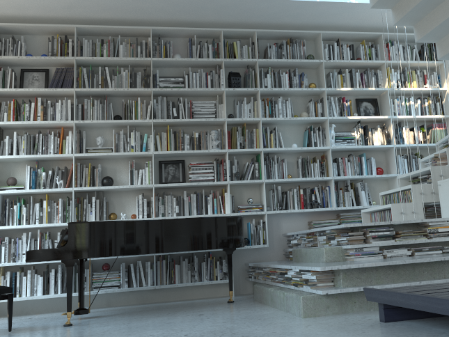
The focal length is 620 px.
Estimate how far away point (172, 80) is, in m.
7.381
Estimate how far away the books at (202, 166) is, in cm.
724.9
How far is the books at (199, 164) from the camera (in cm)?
724.5
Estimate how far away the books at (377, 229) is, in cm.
549.1
